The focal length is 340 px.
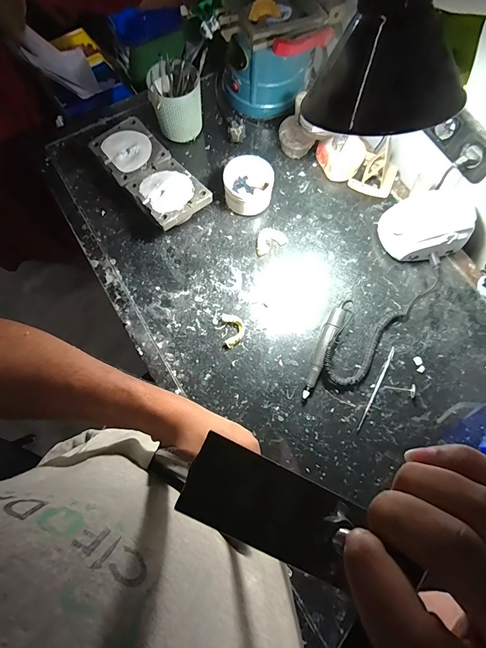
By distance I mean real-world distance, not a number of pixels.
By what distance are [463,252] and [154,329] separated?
60.5cm

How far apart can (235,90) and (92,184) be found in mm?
350

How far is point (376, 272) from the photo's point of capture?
641 millimetres

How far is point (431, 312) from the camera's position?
61.8 centimetres

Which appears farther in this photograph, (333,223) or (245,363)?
(333,223)

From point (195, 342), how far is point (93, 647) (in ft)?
1.548

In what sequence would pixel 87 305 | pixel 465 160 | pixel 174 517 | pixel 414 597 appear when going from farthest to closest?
pixel 87 305
pixel 465 160
pixel 174 517
pixel 414 597

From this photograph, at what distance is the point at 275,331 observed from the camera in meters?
0.605

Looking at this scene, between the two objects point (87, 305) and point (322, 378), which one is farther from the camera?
point (87, 305)

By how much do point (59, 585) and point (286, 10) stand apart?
819 mm

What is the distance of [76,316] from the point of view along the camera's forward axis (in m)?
1.377

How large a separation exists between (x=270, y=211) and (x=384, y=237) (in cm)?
22.3

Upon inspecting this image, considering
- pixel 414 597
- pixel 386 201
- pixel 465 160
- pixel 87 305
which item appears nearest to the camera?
pixel 414 597

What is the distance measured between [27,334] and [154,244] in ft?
1.255

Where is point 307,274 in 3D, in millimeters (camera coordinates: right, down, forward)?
(124, -94, 643)

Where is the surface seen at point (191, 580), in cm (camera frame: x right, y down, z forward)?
(-3.1, 15.4, 20.2)

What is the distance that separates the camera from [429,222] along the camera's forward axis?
600 mm

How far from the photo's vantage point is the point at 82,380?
11.85 inches

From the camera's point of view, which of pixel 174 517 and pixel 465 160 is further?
pixel 465 160

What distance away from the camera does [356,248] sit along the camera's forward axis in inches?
25.69

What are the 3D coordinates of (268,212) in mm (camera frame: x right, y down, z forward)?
(51, -221, 670)

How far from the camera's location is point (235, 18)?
0.584 m

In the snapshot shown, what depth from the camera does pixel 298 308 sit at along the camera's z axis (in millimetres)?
622
